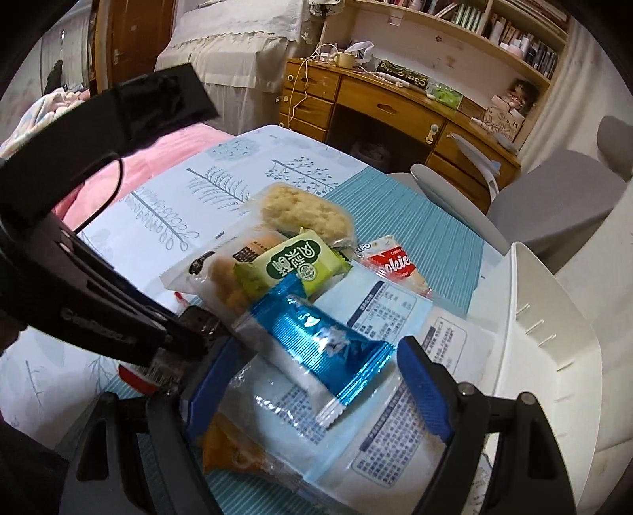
- Find the distance between the shiny blue foil sachet at x=316, y=336 and the camera. Report lengths in mm. Leave out the unit.
= 128
- Judging from the image, how far is point x=457, y=170 from the shiny blue foil sachet at x=316, y=336 in mm? Leave out the unit.
= 982
- How far is point x=243, y=198 away from point x=194, y=176 in mm? Leave out the unit.
= 94
- I want to know how far point x=339, y=105 is from point x=198, y=244. Report lengths in mm. Leave out the unit.
= 1044
